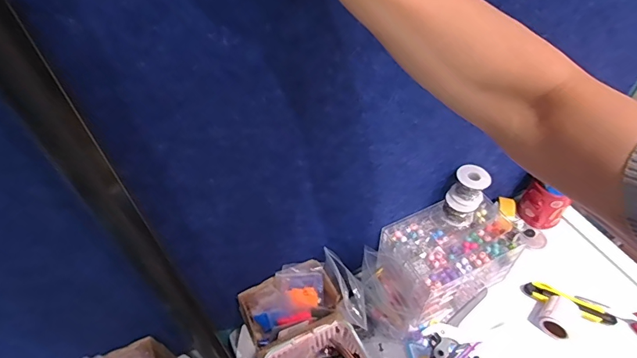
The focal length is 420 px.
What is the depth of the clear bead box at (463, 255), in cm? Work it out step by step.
Opposite edges: (408, 299), (526, 245)
Real span across the view ≈ 24.4 cm
Span in the image = √((526 - 408)² + (299 - 245)²) = 130 px
Depth = focal length × real span / span in the image = 420 × 24.4 / 130 = 78.8 cm
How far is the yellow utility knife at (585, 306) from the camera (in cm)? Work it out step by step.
Opposite edges: (522, 285), (617, 321)
Real span across the view ≈ 19.2 cm
Span in the image = √((617 - 522)² + (321 - 285)²) = 102 px
Depth = focal length × real span / span in the image = 420 × 19.2 / 102 = 79.1 cm
